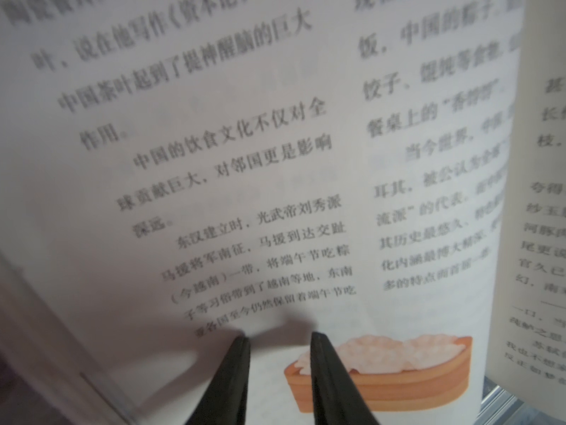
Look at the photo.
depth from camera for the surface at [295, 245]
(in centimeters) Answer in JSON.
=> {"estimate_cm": 7.7}
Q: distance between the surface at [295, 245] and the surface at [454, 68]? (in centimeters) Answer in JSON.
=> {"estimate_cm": 6.1}
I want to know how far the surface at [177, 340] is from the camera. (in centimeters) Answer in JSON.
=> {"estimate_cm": 8.5}
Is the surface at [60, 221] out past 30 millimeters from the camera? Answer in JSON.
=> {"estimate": true}
